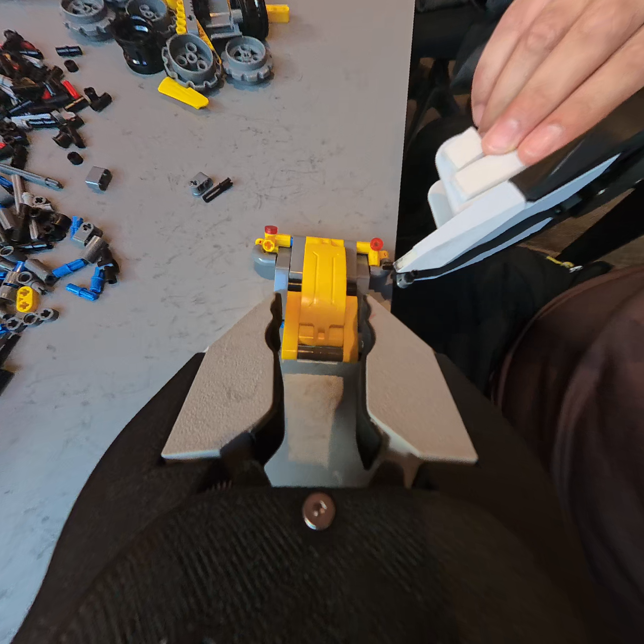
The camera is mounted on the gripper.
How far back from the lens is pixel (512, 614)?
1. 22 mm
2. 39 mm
2.
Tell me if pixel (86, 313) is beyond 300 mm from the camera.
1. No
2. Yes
1.
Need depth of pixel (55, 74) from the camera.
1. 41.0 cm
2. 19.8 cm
2.
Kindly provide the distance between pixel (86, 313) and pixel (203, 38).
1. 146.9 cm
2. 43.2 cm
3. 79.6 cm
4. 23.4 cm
4.
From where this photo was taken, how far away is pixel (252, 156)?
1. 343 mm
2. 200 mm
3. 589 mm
2.
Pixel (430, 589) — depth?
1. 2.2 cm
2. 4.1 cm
2.
